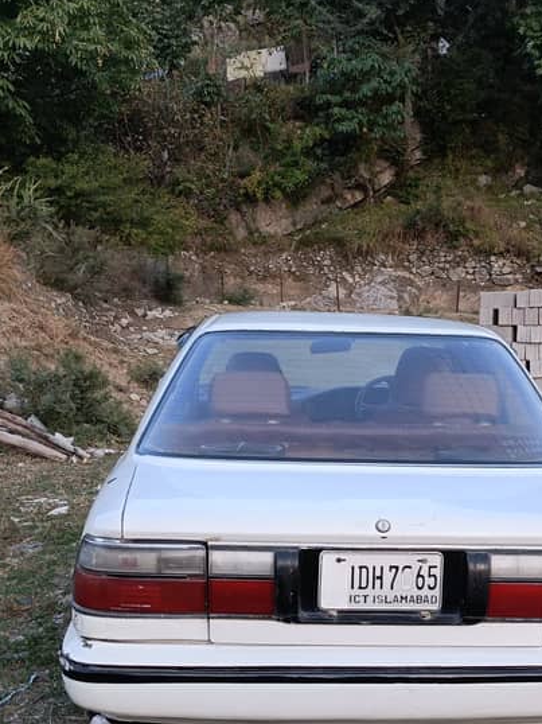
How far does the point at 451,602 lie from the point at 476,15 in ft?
83.9

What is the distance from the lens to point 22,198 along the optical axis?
1468 centimetres

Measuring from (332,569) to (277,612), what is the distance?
0.16 meters

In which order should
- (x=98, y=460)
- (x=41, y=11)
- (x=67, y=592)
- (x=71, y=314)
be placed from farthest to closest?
(x=41, y=11) > (x=71, y=314) > (x=98, y=460) > (x=67, y=592)

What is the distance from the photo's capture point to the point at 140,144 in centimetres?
2378

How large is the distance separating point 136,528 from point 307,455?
0.61 metres

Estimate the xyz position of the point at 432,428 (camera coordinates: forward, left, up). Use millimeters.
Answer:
(2907, -510, -211)

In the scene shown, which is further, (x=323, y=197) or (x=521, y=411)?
(x=323, y=197)

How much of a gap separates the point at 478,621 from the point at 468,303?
19.8 meters

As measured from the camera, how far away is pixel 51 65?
17.2 meters

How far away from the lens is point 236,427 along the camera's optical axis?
2892 mm

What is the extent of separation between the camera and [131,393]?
10094 millimetres

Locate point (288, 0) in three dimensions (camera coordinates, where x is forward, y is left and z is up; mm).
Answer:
(24640, -484, 9319)

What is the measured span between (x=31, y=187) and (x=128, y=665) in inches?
524

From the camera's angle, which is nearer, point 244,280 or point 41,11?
point 41,11

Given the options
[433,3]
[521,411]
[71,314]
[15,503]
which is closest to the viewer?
[521,411]

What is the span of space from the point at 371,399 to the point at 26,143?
52.5 ft

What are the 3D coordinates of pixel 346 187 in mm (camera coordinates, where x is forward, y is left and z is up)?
(24199, -1962, 4472)

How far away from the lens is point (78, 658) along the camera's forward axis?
2.22m

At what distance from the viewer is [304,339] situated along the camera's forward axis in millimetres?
3277

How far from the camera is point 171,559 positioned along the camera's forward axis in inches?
86.9

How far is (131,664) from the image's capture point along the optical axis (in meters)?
2.18

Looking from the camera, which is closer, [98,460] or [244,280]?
[98,460]
